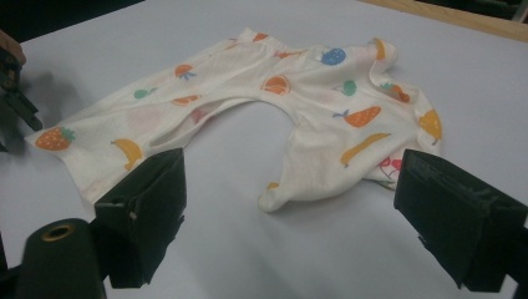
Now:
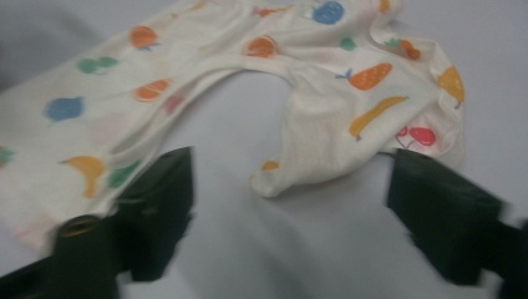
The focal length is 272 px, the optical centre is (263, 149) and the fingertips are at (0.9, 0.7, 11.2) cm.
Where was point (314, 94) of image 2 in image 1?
[312, 130]
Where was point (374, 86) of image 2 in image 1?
[365, 124]
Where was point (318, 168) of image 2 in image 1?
[311, 188]
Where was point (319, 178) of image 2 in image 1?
[312, 196]
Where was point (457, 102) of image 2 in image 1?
[434, 140]
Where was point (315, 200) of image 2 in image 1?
[309, 216]
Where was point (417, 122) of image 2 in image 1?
[399, 155]
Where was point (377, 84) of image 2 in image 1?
[368, 122]
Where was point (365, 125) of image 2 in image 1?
[353, 155]
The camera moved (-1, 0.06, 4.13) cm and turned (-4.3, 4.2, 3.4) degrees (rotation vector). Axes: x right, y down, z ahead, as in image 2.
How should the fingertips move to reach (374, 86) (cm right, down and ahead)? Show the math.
Same point in image 1: (365, 124)
Lens distortion: small
Without the rotation = (365, 124) rotated by (4.3, -4.2, -3.4) degrees = (342, 99)
Parallax in x = 342 - 374 = -32 px
Pixels from centre = 342 - 263 = 79 px
Depth = (focal length × move right - pixels from centre × move ahead) / parallax = (272 × (-1) - 79 × 4.13) / (-32) = (-272 - 326.27) / (-32) = -598.27 / (-32) = 18.7 cm
Right of the camera = (x - centre x) × depth / focal length = (374 - 263) × 18.7 / 272 = 7.6 cm
Down from the camera = (y - centre y) × depth / focal length = (86 - 149) × 18.7 / 272 = -4.3 cm
From the fingertips = (right, down, depth) - fingertips = (7.6, -4.3, 18.7) - (0.9, 0.7, 11.2) = (6.7, -5.0, 7.5) cm
Between the fingers? no
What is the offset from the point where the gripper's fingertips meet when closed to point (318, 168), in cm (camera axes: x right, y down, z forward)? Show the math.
Same point in image 1: (311, 188)
Lens distortion: small
Without the rotation = (311, 188) rotated by (4.3, -4.2, -3.4) degrees = (292, 165)
Parallax in x = 292 - 318 = -26 px
Pixels from centre = 292 - 263 = 29 px
Depth = (focal length × move right - pixels from centre × move ahead) / parallax = (272 × (-1) - 29 × 4.13) / (-26) = (-272 - 119.77) / (-26) = -391.77 / (-26) = 15.1 cm
Right of the camera = (x - centre x) × depth / focal length = (318 - 263) × 15.1 / 272 = 3.1 cm
Down from the camera = (y - centre y) × depth / focal length = (168 - 149) × 15.1 / 272 = 1.1 cm
From the fingertips = (right, down, depth) - fingertips = (3.1, 1.1, 15.1) - (0.9, 0.7, 11.2) = (2.2, 0.4, 3.9) cm
Between the fingers? no
